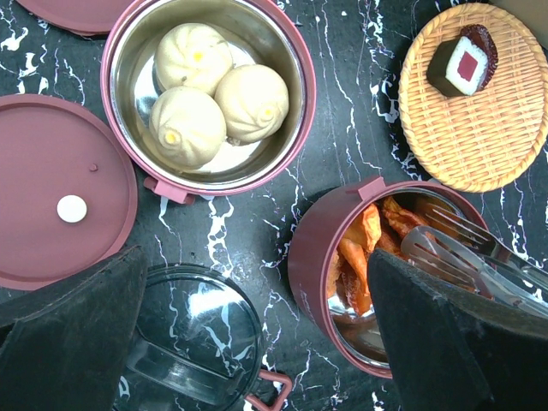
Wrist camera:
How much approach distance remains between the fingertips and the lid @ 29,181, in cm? 11.2 centimeters
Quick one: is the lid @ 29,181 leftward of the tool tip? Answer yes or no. yes
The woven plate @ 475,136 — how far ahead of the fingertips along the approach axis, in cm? 21.1 centimeters
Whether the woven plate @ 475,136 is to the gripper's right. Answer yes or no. yes
